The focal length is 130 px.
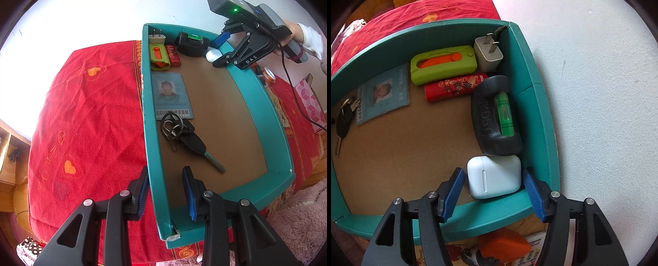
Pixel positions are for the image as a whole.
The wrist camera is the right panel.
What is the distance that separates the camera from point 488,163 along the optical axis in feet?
0.398

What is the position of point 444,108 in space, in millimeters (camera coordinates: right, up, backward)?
(-56, 32, -129)

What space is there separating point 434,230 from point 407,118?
0.119 m

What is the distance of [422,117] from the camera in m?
0.122

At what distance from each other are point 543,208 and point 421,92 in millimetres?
157

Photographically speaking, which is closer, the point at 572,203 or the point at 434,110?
the point at 572,203

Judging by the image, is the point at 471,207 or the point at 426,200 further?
the point at 471,207

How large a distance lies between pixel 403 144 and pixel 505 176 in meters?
0.118

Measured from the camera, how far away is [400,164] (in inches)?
4.40

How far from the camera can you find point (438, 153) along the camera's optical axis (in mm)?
125

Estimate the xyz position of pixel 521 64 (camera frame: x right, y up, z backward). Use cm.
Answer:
(2.6, 6.9, -10.4)

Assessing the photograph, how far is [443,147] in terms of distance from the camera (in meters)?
0.127

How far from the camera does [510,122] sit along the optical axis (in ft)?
0.334

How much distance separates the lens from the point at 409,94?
0.115 metres

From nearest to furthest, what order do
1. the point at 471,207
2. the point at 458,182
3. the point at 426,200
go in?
the point at 426,200 < the point at 458,182 < the point at 471,207

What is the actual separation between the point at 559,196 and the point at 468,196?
99 mm

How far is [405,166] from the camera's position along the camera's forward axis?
0.372 feet
